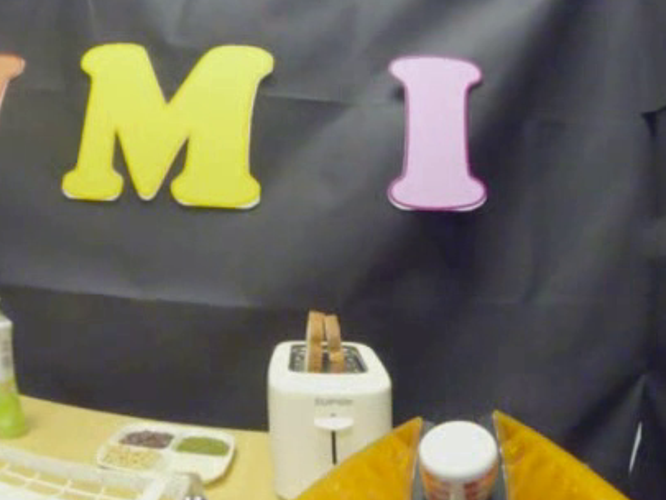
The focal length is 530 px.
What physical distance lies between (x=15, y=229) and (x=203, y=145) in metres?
0.390

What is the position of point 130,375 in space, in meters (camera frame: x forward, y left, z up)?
(0.817, 0.347, -0.239)

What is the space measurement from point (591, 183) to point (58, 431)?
38.81 inches

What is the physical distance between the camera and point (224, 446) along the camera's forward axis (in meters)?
0.658

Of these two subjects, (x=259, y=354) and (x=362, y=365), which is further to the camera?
(x=259, y=354)

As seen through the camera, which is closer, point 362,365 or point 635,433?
point 362,365

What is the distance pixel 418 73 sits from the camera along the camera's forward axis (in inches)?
33.27

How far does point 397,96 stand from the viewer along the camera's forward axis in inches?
33.41

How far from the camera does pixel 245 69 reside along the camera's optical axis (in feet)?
2.752

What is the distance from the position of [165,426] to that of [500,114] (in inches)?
30.85

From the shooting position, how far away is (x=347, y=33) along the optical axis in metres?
0.849

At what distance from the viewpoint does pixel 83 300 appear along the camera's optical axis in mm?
817

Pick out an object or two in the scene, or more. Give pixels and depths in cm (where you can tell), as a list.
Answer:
- white-ended spoon (459, 458)
- table (86, 426): 68.6 cm
- toaster (328, 412): 49.6 cm

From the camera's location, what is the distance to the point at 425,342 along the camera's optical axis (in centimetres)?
84.3

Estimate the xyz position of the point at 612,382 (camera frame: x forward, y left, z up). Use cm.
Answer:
(82.1, -48.1, -28.3)

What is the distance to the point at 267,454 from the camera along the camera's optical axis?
0.662 meters

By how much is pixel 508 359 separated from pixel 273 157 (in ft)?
1.788
